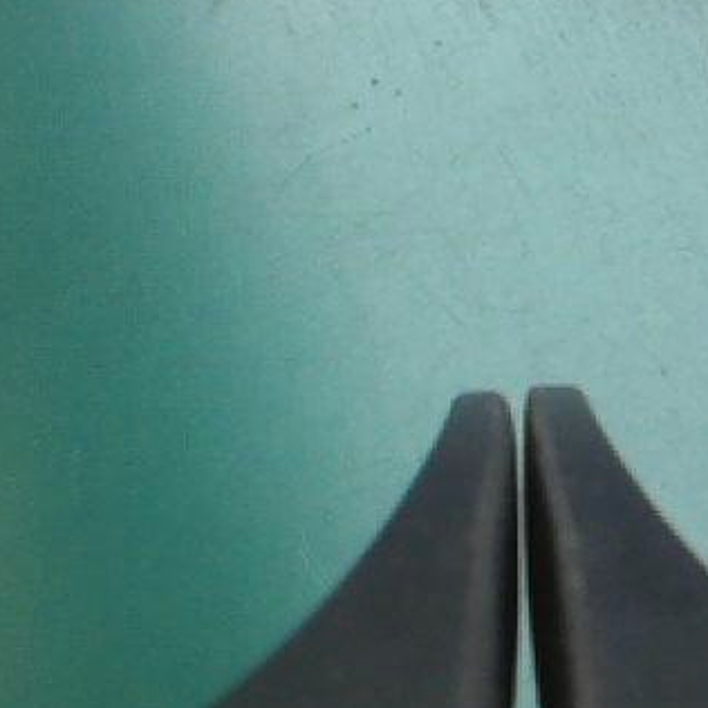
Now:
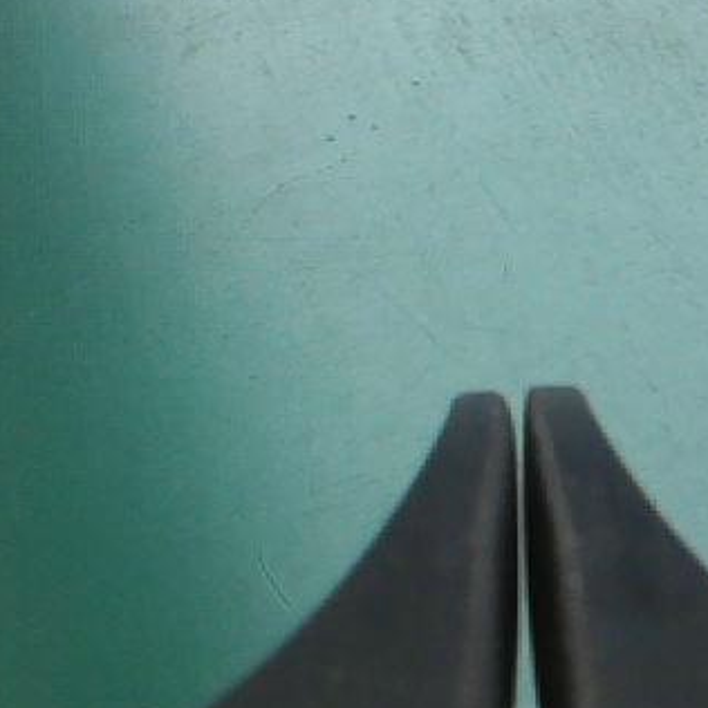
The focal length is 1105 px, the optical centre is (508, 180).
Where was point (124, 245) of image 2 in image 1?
[160, 221]
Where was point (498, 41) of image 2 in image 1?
out of view
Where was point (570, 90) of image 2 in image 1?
[589, 51]
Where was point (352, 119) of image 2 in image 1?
[375, 84]
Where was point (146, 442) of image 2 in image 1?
[193, 423]
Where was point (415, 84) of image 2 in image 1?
[436, 44]
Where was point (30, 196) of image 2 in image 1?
[67, 168]
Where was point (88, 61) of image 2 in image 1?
[113, 18]
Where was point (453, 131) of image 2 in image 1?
[474, 96]
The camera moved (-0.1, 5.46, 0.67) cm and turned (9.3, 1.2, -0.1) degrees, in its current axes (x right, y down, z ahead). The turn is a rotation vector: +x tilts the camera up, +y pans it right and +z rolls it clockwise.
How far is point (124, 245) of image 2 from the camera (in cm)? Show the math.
In image 1: (160, 221)
Lens distortion: small
Without the rotation = (160, 221) rotated by (-9.3, -1.2, 0.1) degrees = (127, 404)
Parallax in y = 404 − 245 = 159 px
Pixels from centre = 404 − 180 = 224 px
Depth = (focal length × move down − pixels from centre × move ahead) ÷ parallax = (1105 × 5.46 − 224 × 0.67) ÷ 159 = (6033.3 − 150.08) ÷ 159 = 5883.22 ÷ 159 = 37.0 cm
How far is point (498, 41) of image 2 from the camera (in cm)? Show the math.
In image 1: out of view, so can't triangulate
Depth by eye ≈ 44.6 cm
